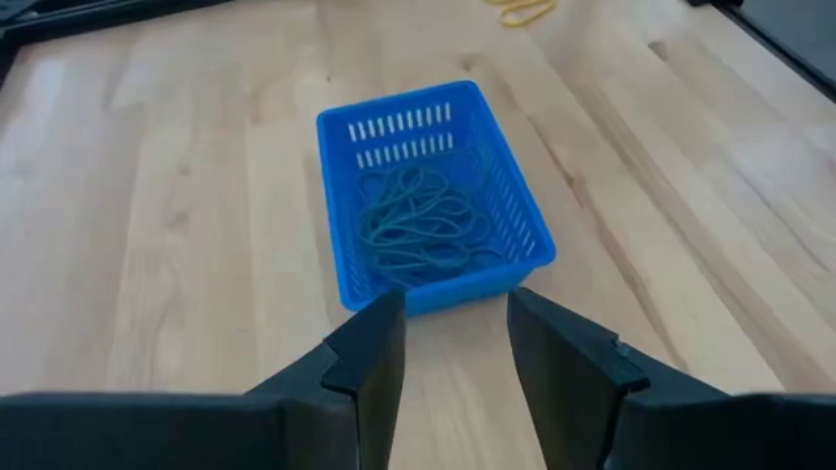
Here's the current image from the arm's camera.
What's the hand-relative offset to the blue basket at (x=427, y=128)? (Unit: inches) Left 0.2 in, up 1.0 in and forward 8.8 in
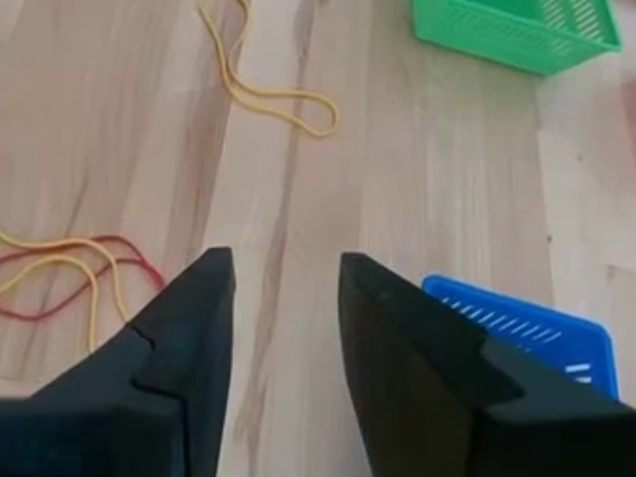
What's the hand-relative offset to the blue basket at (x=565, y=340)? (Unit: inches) Right 6.7 in, down 5.8 in and forward 7.0 in
